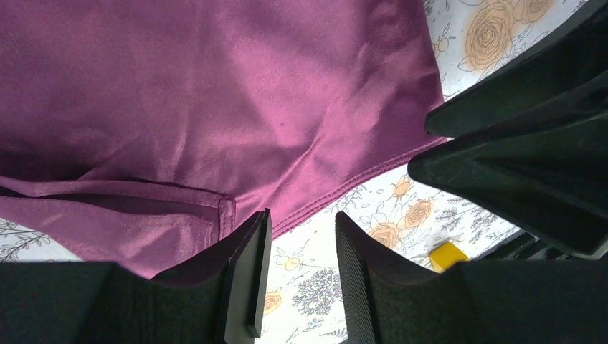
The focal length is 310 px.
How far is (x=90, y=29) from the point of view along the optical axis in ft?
0.412

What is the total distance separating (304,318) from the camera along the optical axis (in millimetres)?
274

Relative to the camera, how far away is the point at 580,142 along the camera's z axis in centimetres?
10.5

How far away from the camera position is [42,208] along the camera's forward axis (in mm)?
136

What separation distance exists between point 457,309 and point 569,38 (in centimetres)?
14.5

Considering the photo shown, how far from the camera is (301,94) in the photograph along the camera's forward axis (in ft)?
0.566

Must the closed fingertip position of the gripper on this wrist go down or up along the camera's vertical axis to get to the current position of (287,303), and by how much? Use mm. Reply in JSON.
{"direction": "down", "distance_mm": 88}

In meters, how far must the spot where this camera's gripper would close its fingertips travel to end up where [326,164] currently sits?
0.059

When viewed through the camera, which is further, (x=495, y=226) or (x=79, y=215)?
(x=495, y=226)

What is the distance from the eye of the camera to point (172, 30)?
0.136m

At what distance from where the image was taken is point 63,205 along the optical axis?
138 millimetres

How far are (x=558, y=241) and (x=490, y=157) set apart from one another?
0.043 meters

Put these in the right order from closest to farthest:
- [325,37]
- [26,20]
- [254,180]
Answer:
[26,20], [325,37], [254,180]

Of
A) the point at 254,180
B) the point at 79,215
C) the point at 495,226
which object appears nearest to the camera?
the point at 79,215

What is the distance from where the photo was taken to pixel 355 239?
10.4 cm

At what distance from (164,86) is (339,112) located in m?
0.097

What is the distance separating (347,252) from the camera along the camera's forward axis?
0.353ft

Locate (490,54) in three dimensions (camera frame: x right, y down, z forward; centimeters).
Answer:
(12.8, -8.4, 21.1)

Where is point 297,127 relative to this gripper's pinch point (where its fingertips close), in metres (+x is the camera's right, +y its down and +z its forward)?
(-0.002, -0.047, 0.031)

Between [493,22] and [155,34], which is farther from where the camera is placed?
[493,22]

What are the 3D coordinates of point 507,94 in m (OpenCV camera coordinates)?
(0.099, -0.040, 0.150)

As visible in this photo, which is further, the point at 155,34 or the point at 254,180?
the point at 254,180

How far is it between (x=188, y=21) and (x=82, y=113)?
6.4 cm

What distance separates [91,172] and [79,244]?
0.036 meters

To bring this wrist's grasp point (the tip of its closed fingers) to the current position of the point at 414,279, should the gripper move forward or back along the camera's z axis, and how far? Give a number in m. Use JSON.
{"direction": "back", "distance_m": 0.086}

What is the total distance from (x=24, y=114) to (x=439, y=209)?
283 millimetres

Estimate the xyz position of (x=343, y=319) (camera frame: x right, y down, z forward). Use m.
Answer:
(0.037, 0.141, 0.299)
